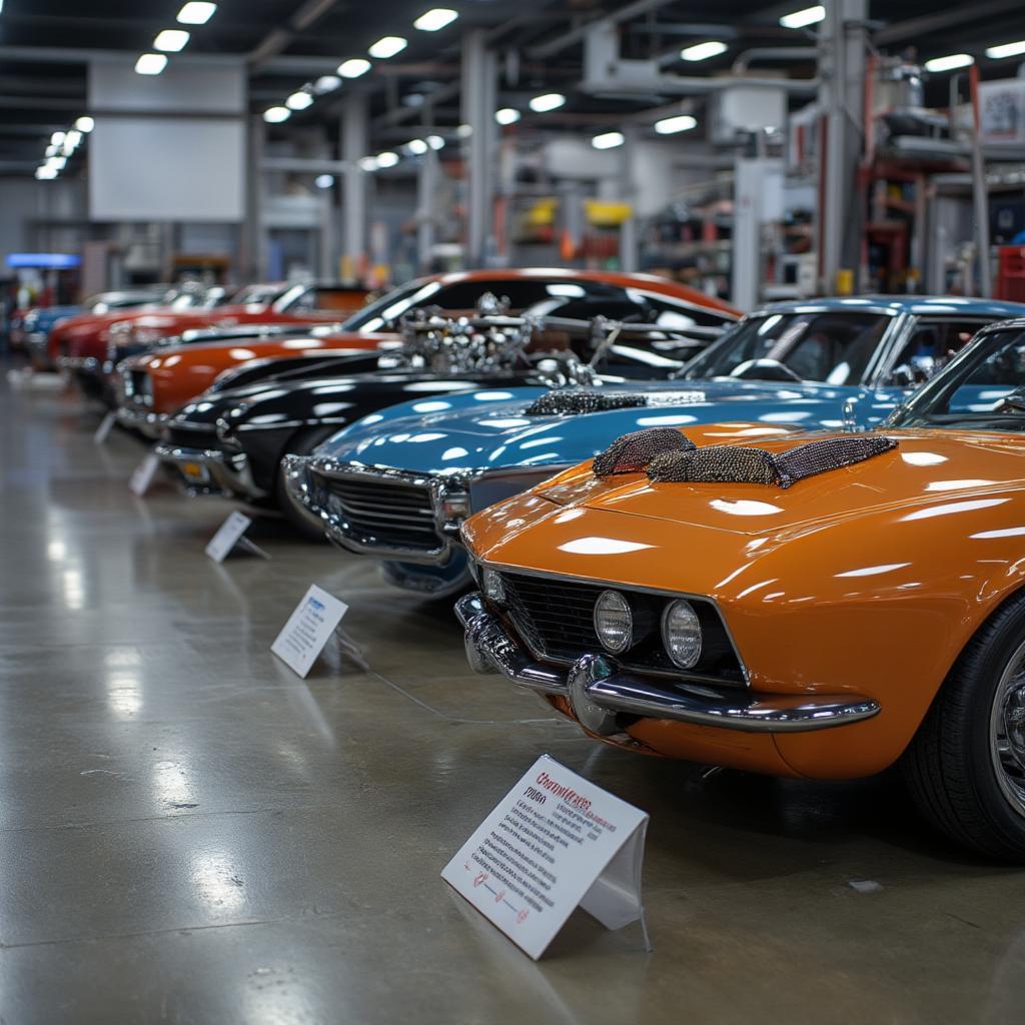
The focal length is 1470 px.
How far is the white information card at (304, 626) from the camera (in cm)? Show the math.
Opposite edges: (331, 594), (285, 666)
True span ~ 30.1 cm
Span in pixels = sqrt((331 - 285)**2 + (666 - 594)**2) = 85 px
Depth = focal length * true span / span in pixels = 1470 * 30.1 / 85 = 520.6 cm
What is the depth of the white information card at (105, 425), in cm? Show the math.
Opposite edges: (115, 411), (95, 443)
True span ~ 35.7 cm
Span in pixels = sqrt((115 - 95)**2 + (443 - 411)**2) = 38 px
Depth = focal length * true span / span in pixels = 1470 * 35.7 / 38 = 1381.0 cm
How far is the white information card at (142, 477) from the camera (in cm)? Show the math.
Opposite edges: (157, 456), (133, 493)
True span ~ 30.5 cm
Span in pixels = sqrt((157 - 133)**2 + (493 - 456)**2) = 44 px
Depth = focal length * true span / span in pixels = 1470 * 30.5 / 44 = 1019.0 cm
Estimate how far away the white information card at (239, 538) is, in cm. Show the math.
Opposite edges: (205, 554), (267, 554)
True span ~ 31.6 cm
Span in pixels = 267 - 205 = 62 px
Depth = focal length * true span / span in pixels = 1470 * 31.6 / 62 = 749.2 cm
